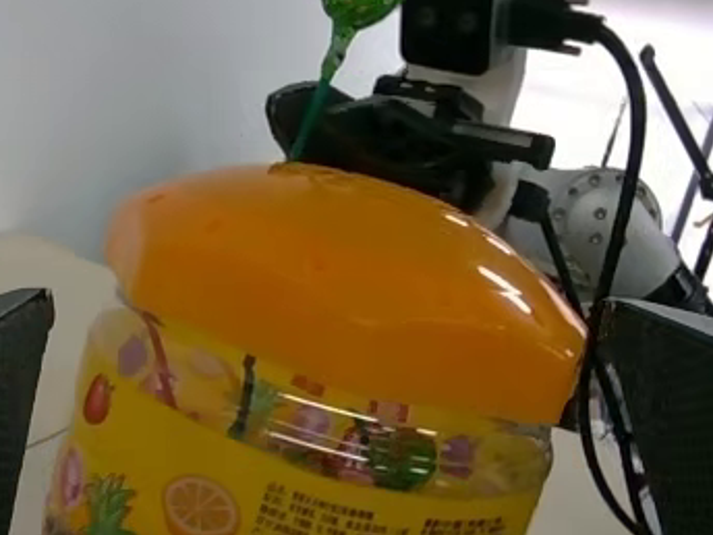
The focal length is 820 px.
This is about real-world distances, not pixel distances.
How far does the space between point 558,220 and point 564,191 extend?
1.9cm

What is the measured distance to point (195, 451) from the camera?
0.154 m

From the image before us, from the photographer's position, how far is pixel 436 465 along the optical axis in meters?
0.159

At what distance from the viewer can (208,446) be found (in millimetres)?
153

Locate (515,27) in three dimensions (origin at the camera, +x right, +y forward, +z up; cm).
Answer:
(6.0, 31.9, 9.1)

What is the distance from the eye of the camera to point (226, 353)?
160 millimetres

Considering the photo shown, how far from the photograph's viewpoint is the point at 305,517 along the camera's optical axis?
0.498 feet

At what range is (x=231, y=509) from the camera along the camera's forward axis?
15.2 centimetres

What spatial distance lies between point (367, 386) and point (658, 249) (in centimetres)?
28.9

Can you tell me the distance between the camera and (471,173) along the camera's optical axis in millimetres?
290

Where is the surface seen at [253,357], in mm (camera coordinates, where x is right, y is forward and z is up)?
(-20, 158, -18)

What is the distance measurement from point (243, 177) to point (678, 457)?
0.416ft

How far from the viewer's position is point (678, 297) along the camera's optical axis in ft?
1.358

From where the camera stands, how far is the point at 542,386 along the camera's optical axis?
16.5cm

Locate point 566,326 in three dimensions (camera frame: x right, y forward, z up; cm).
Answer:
(4.2, 17.1, -1.2)
